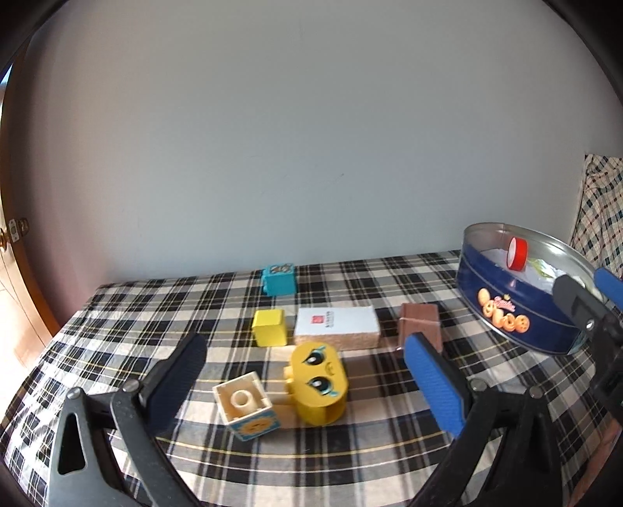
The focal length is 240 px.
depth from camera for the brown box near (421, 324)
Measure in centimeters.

approximately 20.7 centimeters

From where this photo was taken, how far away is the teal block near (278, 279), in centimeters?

approximately 29.9 centimeters

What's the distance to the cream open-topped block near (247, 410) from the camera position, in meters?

approximately 0.125 meters

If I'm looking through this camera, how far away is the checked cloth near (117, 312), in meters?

approximately 0.287 meters

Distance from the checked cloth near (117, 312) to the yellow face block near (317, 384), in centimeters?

approximately 33.7 centimeters

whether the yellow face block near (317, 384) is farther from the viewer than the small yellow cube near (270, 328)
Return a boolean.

false

